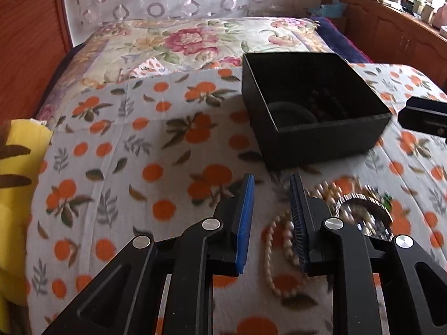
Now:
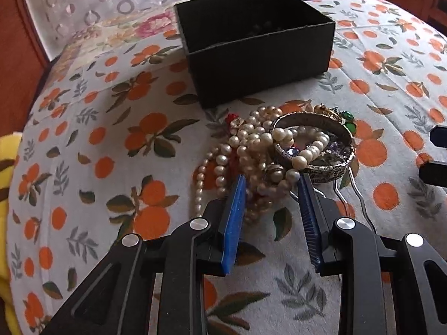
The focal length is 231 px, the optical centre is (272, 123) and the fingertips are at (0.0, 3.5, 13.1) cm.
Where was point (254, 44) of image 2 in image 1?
[328, 129]
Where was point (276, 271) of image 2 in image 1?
[325, 315]
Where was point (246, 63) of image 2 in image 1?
[319, 142]
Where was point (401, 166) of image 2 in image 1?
[419, 239]
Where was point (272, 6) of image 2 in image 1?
[332, 76]
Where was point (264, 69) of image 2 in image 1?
[329, 147]
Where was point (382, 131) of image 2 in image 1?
[409, 211]
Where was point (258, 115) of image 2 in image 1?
[322, 190]
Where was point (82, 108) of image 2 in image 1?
[130, 134]
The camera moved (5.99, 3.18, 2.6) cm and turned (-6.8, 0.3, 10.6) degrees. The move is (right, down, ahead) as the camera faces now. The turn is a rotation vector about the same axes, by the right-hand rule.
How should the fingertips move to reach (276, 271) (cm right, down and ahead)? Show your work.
Match in image 1: (325, 315)
Lens distortion: too large to triangulate
Depth ≈ 11.1 cm
Right of the camera ≈ 0.2 cm
Down from the camera ≈ 8.4 cm
From the fingertips = (right, down, depth) - fingertips = (0.2, 8.4, 11.1) - (0.0, 3.5, 13.1) = (0.2, 4.9, -2.0) cm
Between the fingers? no
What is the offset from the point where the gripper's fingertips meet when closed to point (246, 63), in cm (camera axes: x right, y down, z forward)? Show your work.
Match in image 1: (319, 142)
Lens distortion: small
Without the rotation = (319, 142) rotated by (6.8, -0.3, -10.6) degrees = (318, 106)
Disparity in x = 318 - 246 = 72 px
Pixels from centre = 318 - 272 = 46 px
Depth = (focal length · move right - pixels from centre · move ahead) / disparity = (231 · 5.99 - 46 · 2.6) / 72 = (1383.69 - 119.6) / 72 = 1264.09 / 72 = 17.6 cm
Right of the camera ≈ -2.0 cm
Down from the camera ≈ -4.7 cm
From the fingertips = (right, down, depth) - fingertips = (-2.0, -4.7, 17.6) - (0.0, 3.5, 13.1) = (-2.0, -8.2, 4.5) cm
Between the fingers? no
